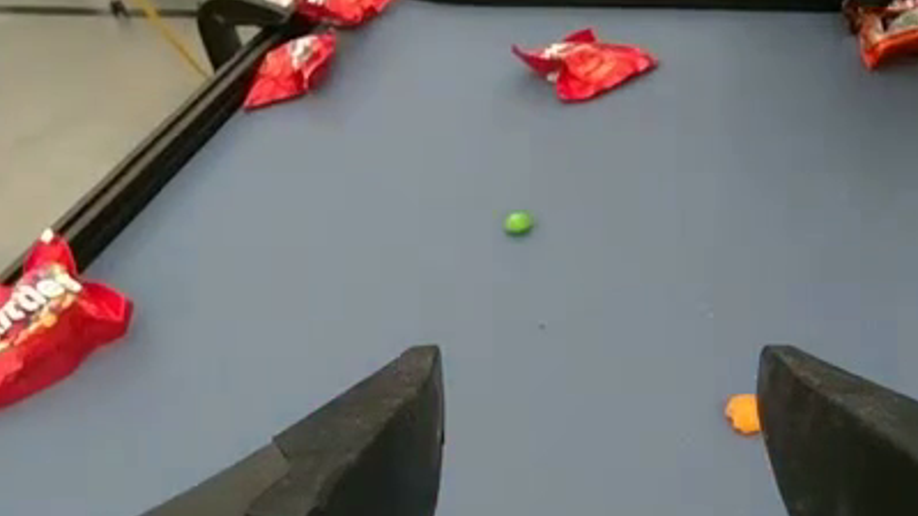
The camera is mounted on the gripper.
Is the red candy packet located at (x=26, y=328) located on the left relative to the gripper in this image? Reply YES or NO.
YES
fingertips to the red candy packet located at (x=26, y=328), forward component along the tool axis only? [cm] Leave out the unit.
19.6
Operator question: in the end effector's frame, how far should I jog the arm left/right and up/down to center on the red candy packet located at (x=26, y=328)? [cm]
23.3 left, 8.2 down
